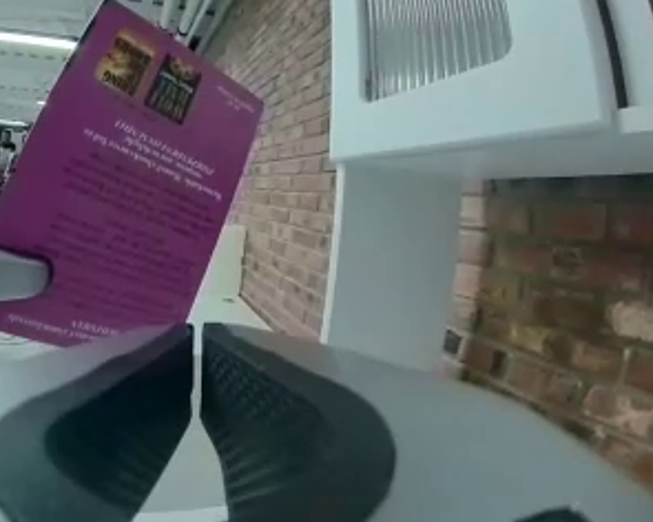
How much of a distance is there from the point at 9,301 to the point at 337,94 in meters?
0.408

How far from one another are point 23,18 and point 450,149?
4232 mm

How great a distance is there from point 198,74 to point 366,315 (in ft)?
1.238

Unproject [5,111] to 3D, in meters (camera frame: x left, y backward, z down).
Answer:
(3.563, -2.327, -1.540)

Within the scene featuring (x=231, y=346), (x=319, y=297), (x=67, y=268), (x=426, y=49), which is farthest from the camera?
(x=319, y=297)

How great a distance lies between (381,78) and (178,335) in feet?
1.158

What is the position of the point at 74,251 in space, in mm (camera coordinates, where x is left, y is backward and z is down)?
(158, -175, 2)

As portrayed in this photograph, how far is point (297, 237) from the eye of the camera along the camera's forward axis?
1.141 meters

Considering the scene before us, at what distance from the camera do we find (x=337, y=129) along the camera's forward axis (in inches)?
15.93

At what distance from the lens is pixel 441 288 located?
556mm

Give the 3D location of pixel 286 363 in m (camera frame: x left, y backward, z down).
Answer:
(0.009, -0.090, 0.027)

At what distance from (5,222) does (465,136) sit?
13.50 inches

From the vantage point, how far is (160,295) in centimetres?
22.8

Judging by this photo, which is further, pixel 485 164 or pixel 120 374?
pixel 485 164

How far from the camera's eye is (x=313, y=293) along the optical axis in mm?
1052

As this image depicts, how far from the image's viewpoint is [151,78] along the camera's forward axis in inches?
7.49

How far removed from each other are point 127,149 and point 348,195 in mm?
290

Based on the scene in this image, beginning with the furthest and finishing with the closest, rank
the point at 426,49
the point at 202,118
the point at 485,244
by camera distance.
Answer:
the point at 485,244, the point at 426,49, the point at 202,118

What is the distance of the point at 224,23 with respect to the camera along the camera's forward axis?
2.055 meters

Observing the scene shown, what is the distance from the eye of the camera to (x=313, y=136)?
1.054 m

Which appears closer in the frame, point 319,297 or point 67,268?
point 67,268

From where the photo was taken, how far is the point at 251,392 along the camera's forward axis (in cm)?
9.1

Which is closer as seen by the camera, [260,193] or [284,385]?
[284,385]
